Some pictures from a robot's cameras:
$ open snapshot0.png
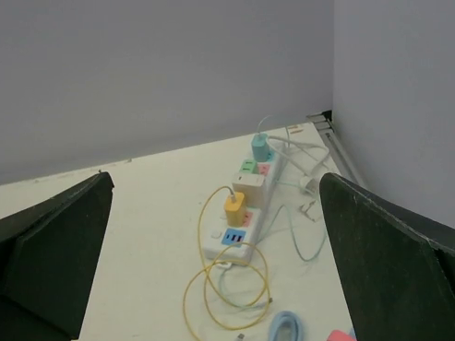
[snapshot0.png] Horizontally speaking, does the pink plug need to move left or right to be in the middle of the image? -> Left
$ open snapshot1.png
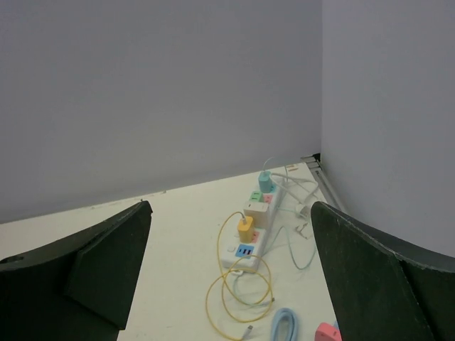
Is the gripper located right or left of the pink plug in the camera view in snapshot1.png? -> Left
